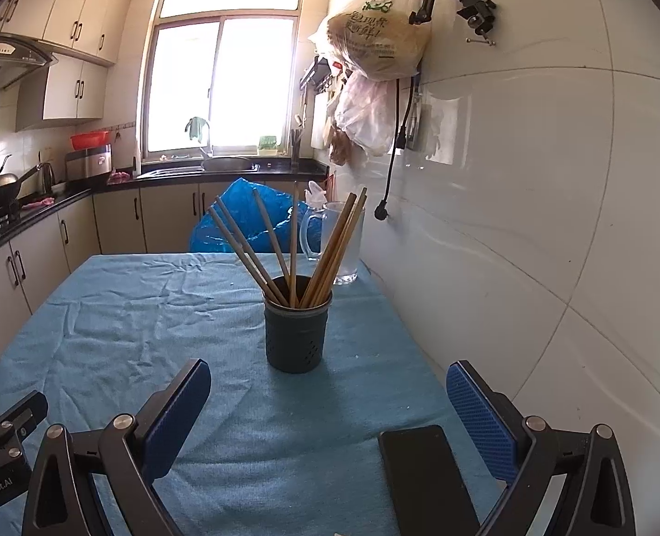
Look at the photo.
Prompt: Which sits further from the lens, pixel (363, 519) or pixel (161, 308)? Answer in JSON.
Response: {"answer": "pixel (161, 308)"}

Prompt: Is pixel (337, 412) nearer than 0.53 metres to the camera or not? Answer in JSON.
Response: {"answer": true}

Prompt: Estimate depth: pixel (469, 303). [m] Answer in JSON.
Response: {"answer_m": 0.449}

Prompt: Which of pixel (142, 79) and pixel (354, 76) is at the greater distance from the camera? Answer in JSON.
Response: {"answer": "pixel (142, 79)"}

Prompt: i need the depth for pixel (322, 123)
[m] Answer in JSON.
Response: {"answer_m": 1.492}

